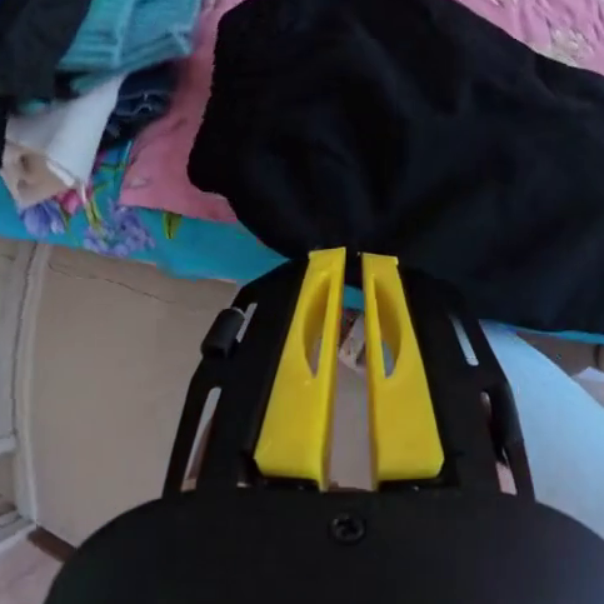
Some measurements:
Roughly how far is the spot at pixel (178, 228) from the spot at pixel (568, 50) in the actual scene (meters)? Round it. Answer: 0.51 meters
Please verify whether the lens is less than 0.78 meters from the spot at pixel (183, 256). Return a boolean. Answer: true
Under 0.2 meters from the camera, the spot at pixel (259, 388)? Return a boolean. Answer: true
What distance separates the spot at pixel (80, 358) from the camera (meters)? Round it. Answer: 0.91 meters
